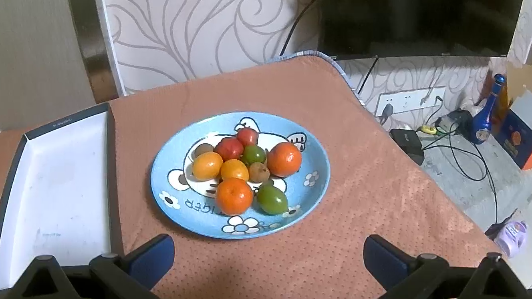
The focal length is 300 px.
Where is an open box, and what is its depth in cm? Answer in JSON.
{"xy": [54, 181], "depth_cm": 35.1}
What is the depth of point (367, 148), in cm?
40.7
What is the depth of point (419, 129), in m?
1.081
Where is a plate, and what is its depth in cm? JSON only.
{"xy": [313, 197], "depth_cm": 30.9}
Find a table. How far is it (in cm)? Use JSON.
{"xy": [371, 197], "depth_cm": 34.0}
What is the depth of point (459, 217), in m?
0.311
